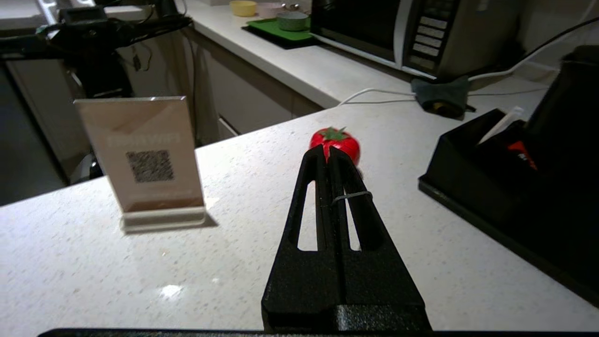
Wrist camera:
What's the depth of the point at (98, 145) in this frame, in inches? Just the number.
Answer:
12
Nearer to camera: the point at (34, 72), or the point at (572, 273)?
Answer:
point at (572, 273)
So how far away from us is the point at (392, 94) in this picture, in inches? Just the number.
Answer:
28
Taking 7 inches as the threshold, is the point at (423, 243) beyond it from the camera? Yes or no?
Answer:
yes
